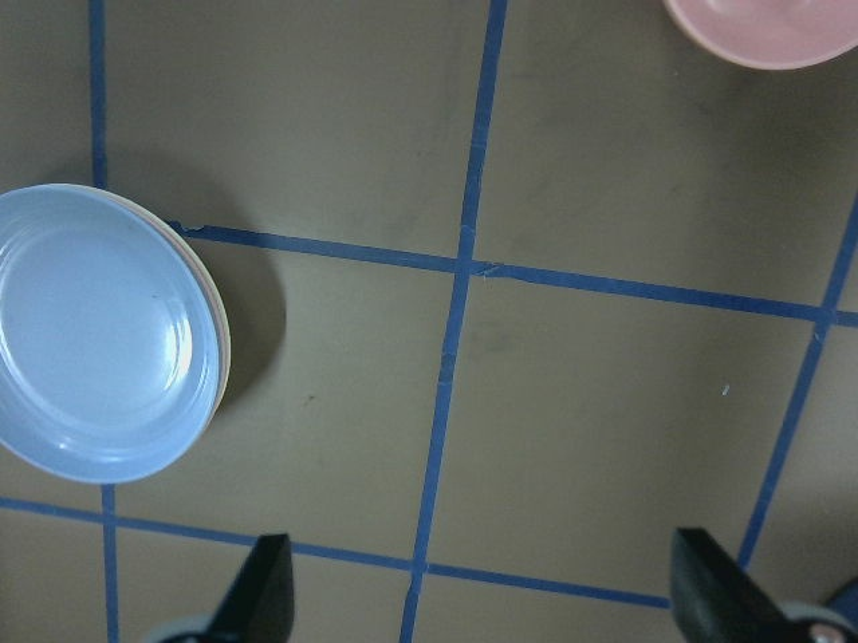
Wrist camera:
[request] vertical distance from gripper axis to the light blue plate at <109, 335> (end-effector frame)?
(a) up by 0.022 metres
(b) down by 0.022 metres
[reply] (a) up by 0.022 metres
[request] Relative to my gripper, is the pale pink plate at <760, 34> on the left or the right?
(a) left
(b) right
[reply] (b) right
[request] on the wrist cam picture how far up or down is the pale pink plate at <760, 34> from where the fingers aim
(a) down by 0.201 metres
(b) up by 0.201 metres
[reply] (b) up by 0.201 metres
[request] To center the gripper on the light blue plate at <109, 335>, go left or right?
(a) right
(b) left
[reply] (b) left
